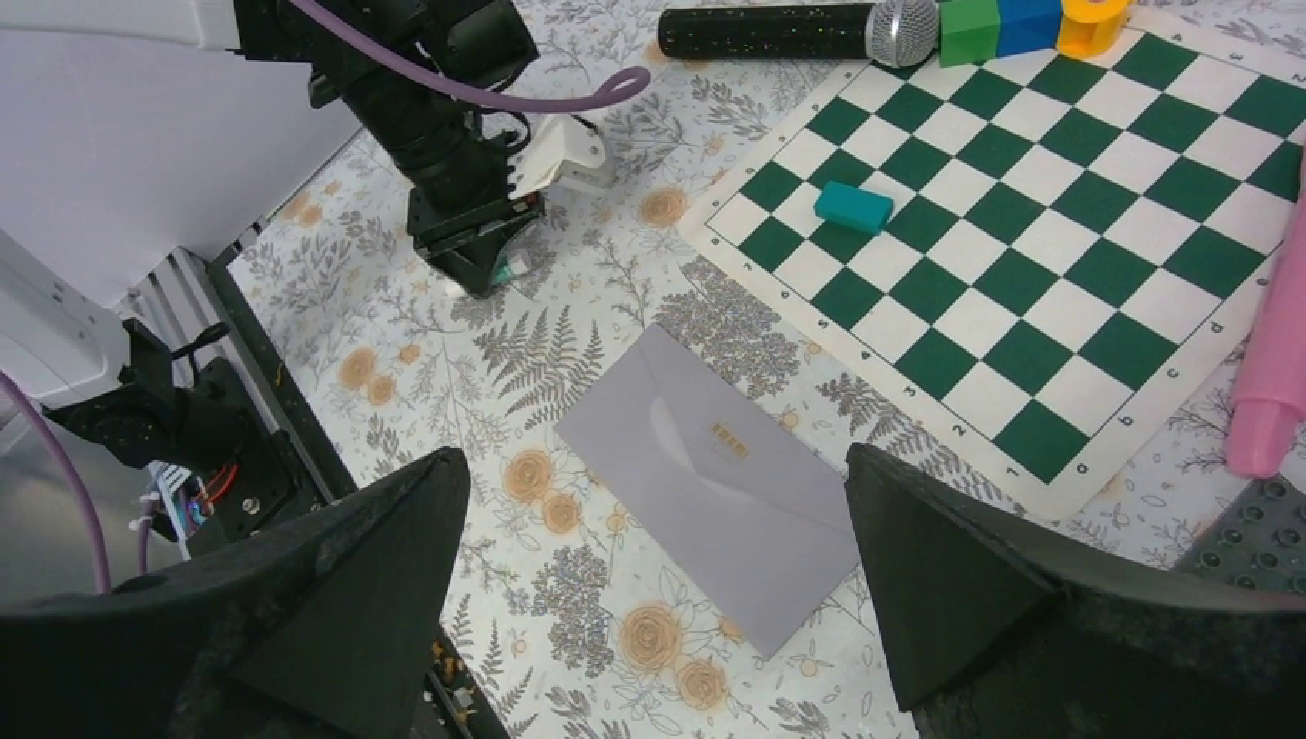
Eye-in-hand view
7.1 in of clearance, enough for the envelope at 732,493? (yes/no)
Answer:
yes
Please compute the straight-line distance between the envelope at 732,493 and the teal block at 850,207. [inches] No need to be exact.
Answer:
About 9 in, straight-line.
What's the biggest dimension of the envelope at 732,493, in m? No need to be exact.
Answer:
around 0.22 m
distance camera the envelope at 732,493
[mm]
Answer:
430 mm or so.
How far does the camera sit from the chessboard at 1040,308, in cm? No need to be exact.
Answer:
The depth is 41 cm.
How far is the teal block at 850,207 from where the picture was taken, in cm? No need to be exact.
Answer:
I'd say 47 cm.
